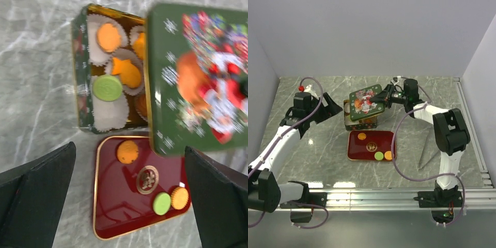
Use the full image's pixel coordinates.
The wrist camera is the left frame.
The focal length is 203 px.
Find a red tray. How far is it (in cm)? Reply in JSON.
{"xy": [122, 217], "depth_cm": 35.8}
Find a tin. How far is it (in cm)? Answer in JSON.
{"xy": [79, 77], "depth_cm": 28.2}
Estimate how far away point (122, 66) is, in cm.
32.7
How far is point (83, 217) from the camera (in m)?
0.316
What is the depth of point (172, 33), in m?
0.218
